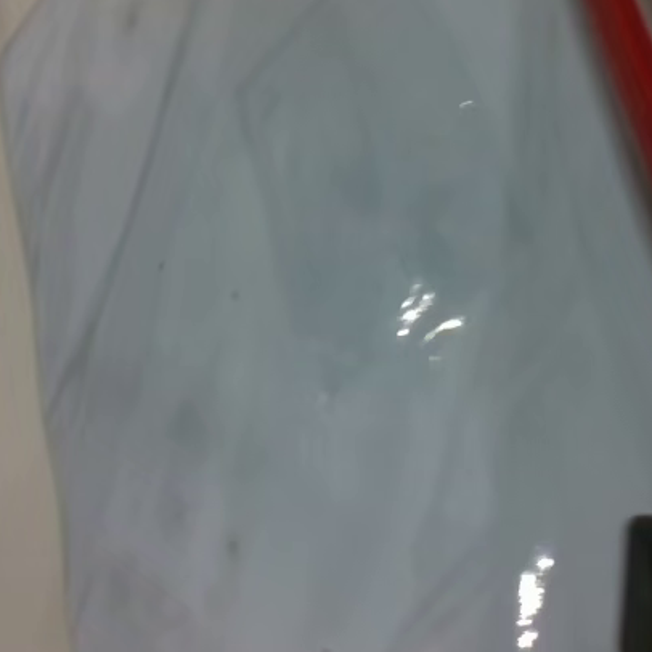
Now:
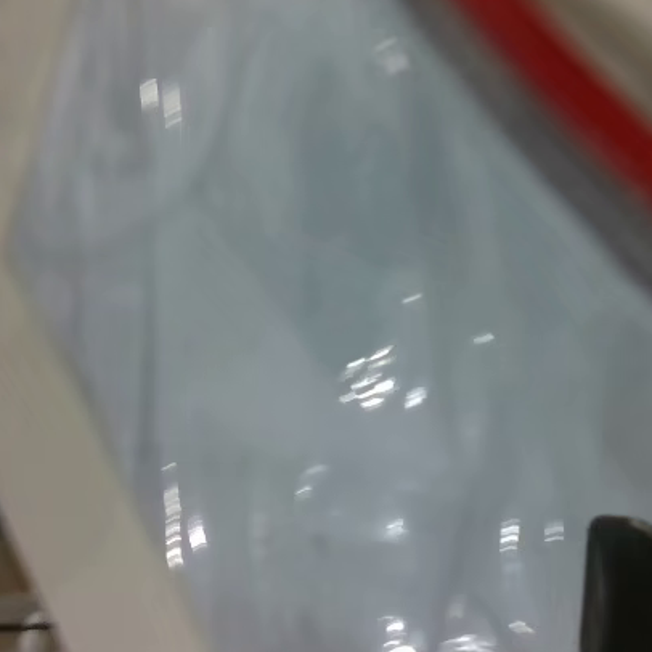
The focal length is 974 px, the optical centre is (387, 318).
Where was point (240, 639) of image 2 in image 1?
out of view
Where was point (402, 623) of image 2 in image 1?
out of view
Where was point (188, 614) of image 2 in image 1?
out of view
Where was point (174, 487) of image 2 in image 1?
out of view
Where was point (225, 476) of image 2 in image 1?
out of view
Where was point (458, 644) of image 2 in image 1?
out of view
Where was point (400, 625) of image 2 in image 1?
out of view
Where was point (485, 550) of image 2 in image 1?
out of view
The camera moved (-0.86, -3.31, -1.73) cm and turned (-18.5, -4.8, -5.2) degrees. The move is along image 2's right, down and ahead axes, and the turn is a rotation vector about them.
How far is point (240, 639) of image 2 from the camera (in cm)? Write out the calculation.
In image 1: out of view, so can't triangulate
Depth by eye ~ 31.3 cm
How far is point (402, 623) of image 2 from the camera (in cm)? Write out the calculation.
In image 1: out of view, so can't triangulate
Depth by eye ~ 25.7 cm
